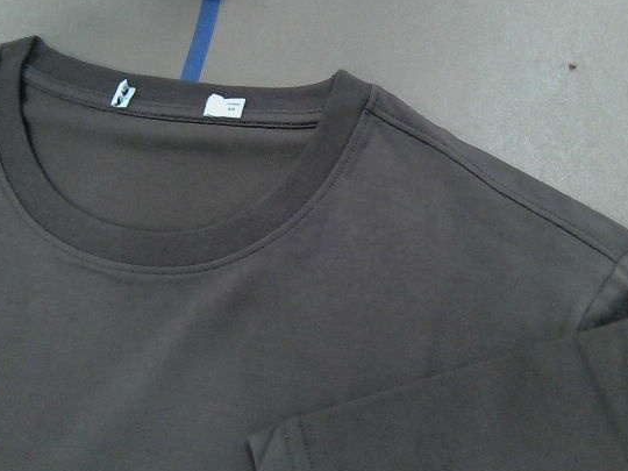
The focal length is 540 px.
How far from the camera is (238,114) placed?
0.27 metres

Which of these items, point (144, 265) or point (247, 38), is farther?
point (247, 38)

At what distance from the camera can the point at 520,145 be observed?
252mm

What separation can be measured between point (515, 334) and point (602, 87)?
0.416 ft

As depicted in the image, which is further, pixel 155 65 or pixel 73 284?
pixel 155 65

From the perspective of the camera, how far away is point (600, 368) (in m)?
0.22

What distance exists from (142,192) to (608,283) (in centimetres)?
21.4

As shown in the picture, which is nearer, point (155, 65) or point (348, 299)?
point (348, 299)

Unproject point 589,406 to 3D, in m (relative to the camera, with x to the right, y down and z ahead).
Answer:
(0.108, 0.067, 0.215)

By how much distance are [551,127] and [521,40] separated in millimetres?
49

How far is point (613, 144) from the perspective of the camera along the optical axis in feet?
0.81

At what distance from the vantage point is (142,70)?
28.0 cm

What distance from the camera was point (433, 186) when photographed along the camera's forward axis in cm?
24.8

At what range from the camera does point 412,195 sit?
24.8 centimetres

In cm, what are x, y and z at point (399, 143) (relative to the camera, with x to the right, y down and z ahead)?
(4.1, -4.4, 25.6)

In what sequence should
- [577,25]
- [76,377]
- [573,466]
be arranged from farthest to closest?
[577,25]
[76,377]
[573,466]

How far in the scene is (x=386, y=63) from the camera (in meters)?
0.27

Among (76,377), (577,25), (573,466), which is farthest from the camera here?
(577,25)

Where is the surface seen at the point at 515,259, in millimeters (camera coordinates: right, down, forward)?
(88, 11, 236)

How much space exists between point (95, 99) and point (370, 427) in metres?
0.21

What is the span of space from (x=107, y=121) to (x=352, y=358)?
0.17 meters

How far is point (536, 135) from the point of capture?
252mm

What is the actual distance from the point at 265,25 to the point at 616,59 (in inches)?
6.87
